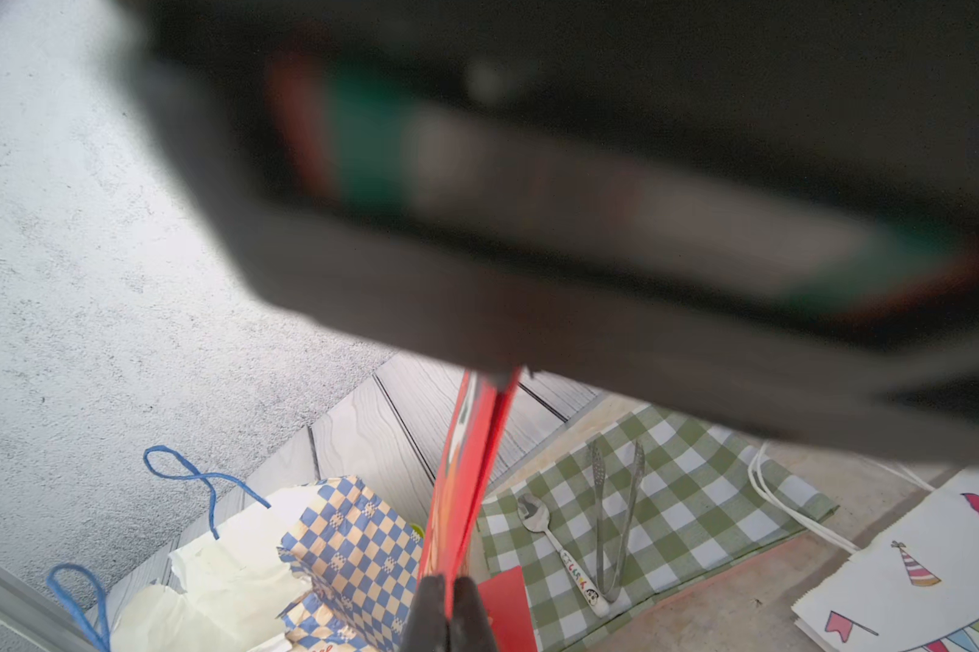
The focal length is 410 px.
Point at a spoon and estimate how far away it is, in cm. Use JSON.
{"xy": [531, 508], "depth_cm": 49.1}
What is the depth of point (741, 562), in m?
0.337
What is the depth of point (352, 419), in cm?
61.7
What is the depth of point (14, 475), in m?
0.512
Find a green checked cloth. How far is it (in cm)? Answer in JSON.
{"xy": [705, 521], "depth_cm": 37.5}
